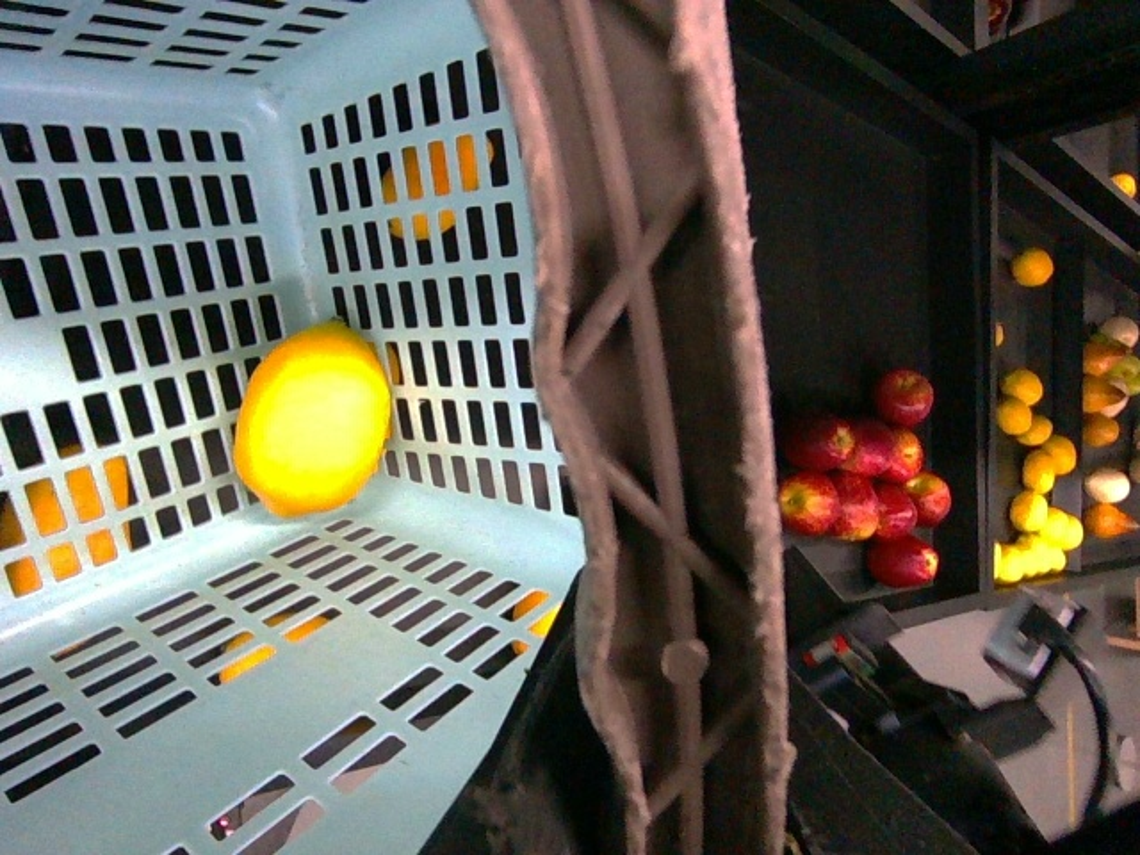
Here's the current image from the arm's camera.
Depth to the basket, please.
23.5 cm.
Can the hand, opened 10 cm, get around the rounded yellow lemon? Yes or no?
Yes.
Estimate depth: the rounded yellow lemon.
28.3 cm.
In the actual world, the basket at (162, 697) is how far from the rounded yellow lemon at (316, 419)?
11.1 cm.
